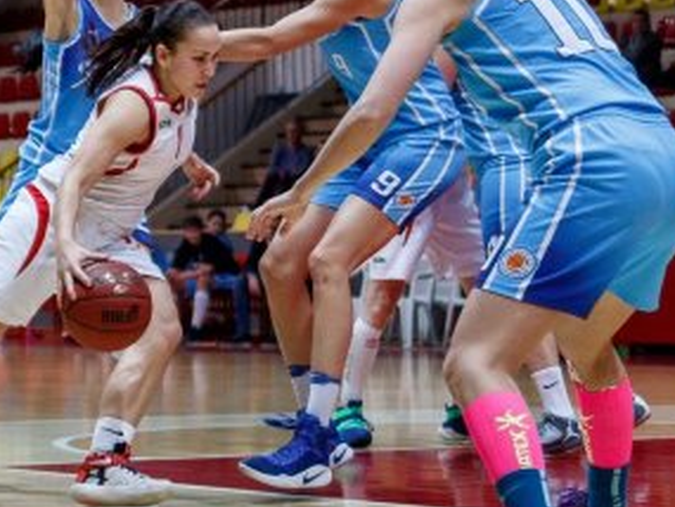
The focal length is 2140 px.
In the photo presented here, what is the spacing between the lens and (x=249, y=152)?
22.6m

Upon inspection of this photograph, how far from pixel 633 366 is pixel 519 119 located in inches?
405

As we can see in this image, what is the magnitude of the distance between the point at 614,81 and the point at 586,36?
0.13m

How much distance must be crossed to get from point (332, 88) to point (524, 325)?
60.4 feet

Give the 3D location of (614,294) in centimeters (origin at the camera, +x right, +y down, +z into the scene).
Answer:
(66, 10, 513)

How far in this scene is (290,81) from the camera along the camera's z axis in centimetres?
2358

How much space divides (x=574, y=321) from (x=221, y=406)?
20.3 feet

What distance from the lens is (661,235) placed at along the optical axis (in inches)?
197

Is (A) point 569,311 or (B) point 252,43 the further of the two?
(B) point 252,43

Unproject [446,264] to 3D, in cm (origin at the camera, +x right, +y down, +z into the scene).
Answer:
(45, 4, 885)

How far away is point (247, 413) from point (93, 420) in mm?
869

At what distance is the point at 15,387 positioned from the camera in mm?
12617

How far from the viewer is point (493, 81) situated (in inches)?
201

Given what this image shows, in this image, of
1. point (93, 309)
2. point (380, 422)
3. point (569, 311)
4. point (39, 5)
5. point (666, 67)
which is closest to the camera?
point (569, 311)

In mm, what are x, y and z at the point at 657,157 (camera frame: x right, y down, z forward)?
(732, -220, 4958)

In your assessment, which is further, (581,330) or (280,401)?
(280,401)

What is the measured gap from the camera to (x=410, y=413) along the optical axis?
1045cm

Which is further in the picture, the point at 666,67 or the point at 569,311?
the point at 666,67

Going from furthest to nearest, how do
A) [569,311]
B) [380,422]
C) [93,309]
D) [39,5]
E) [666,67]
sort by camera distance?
[39,5] → [666,67] → [380,422] → [93,309] → [569,311]

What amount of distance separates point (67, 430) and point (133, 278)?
3.35 m

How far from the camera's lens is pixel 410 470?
7622mm

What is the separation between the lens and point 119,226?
676 centimetres

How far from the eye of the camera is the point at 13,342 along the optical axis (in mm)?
19776
